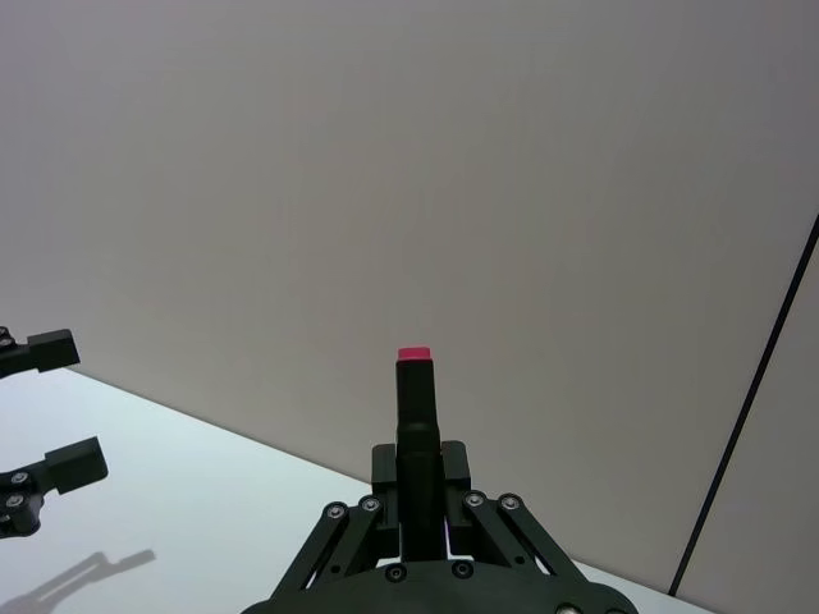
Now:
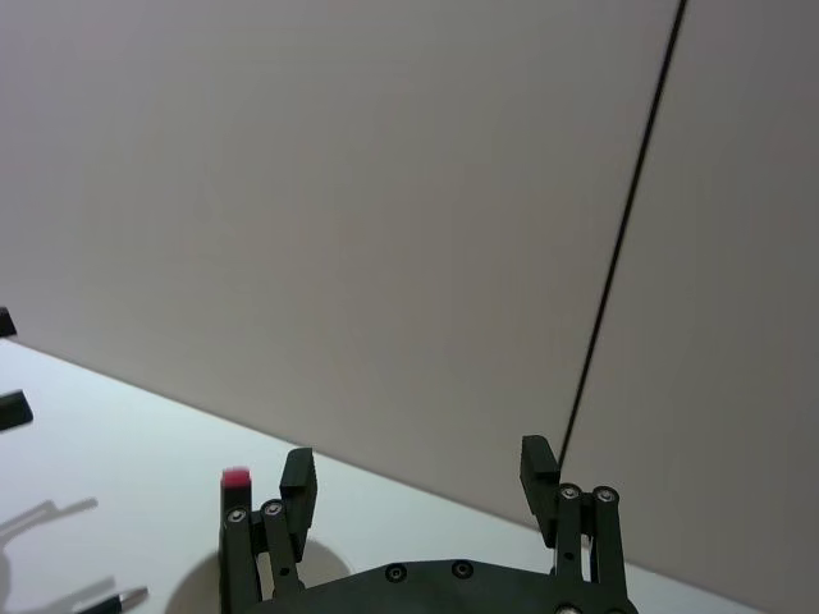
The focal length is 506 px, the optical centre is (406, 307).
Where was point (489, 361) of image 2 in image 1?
[621, 394]
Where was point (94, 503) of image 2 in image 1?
[150, 556]
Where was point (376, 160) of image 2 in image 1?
[497, 159]
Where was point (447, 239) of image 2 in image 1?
[579, 252]
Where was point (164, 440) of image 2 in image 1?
[222, 479]
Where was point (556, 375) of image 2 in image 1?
[707, 412]
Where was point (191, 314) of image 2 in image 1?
[254, 336]
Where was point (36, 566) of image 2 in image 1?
out of view
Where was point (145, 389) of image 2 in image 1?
[195, 419]
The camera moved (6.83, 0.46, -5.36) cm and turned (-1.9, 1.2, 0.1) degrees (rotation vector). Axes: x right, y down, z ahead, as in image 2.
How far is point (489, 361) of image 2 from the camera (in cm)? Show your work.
Same point in image 1: (621, 394)
Lens distortion: small
Without the rotation = (621, 394) rotated by (1.9, -1.2, -0.1) degrees = (608, 376)
Shift in x = 608 − 489 = 119 px
Pixels from centre = 608 − 406 = 202 px
Depth = (focal length × move right − pixels from centre × move ahead) / shift = (506 × 6.83 − 202 × (-5.36)) / 119 = (3455.98 − (-1082.72)) / 119 = 4538.7 / 119 = 38.1 cm
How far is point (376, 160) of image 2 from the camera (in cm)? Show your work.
Same point in image 1: (497, 159)
Lens distortion: small
Without the rotation = (497, 159) rotated by (1.9, -1.2, -0.1) degrees = (487, 141)
Shift in x = 487 − 376 = 111 px
Pixels from centre = 487 − 406 = 81 px
Depth = (focal length × move right − pixels from centre × move ahead) / shift = (506 × 6.83 − 81 × (-5.36)) / 111 = (3455.98 − (-434.16)) / 111 = 3890.14 / 111 = 35.0 cm
